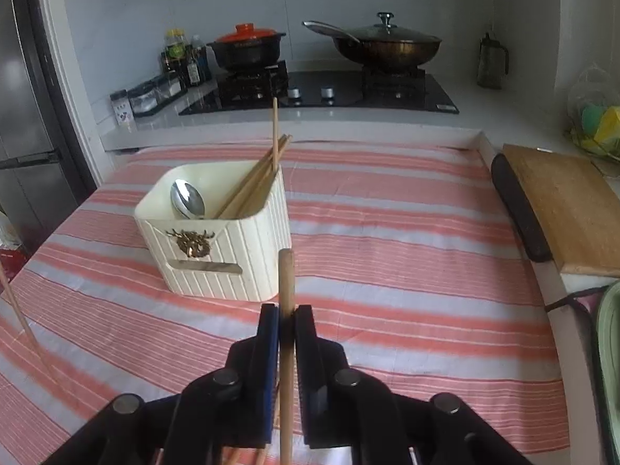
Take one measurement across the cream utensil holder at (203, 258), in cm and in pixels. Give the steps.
Physical span ≈ 18.1 cm
Opposite edges: (208, 162), (216, 298)
Span in pixels = √((216 − 208)² + (298 − 162)²) = 136 px
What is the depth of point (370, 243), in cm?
43.2
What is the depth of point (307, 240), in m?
0.462
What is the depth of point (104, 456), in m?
0.048
